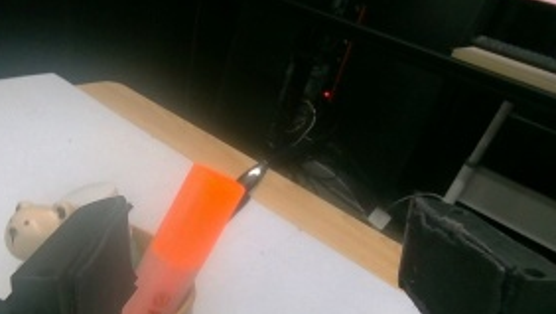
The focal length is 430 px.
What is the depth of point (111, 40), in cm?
125.7
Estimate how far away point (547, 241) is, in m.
1.422
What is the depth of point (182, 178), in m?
0.415
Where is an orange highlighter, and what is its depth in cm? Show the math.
Position in the image: (206, 204)
Edges: (150, 246), (197, 272)
Size in pixels = sqrt((197 - 150)^2 + (272 - 246)^2) = 54 px
Physical size: about 2.2 cm
Depth = focal length * physical size / size in pixels = 430 * 2.2 / 54 = 17.5 cm
